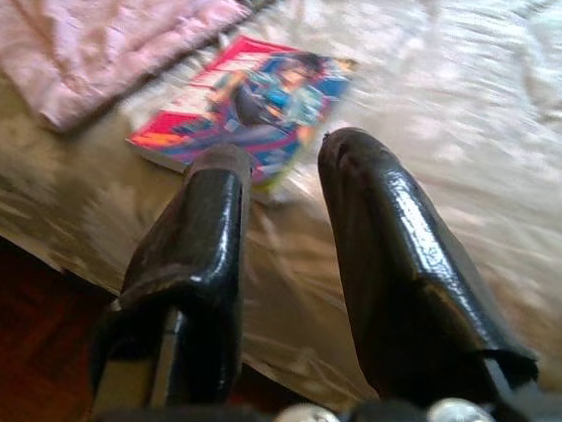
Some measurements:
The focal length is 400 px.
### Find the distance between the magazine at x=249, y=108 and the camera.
37.7 cm.

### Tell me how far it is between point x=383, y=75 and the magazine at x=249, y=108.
16.3 cm.

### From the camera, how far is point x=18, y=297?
78.0 cm.

